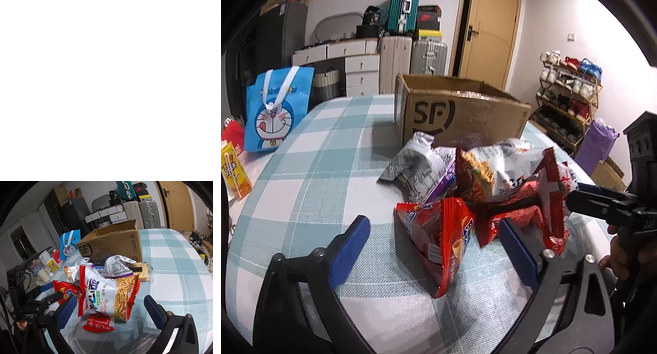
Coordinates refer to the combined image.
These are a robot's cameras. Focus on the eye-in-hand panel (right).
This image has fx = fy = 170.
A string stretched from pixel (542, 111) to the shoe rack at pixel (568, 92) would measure 0.60 m.
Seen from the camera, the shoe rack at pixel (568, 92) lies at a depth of 1.41 m.
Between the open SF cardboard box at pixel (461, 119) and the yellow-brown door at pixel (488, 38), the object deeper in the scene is the yellow-brown door.
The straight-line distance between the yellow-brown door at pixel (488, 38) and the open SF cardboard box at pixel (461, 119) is 2.88 m.
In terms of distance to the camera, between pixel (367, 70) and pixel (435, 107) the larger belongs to pixel (367, 70).
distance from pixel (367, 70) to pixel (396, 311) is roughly 2.38 m
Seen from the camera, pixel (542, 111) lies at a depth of 1.99 m.
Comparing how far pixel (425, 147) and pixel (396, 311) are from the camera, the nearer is pixel (396, 311).
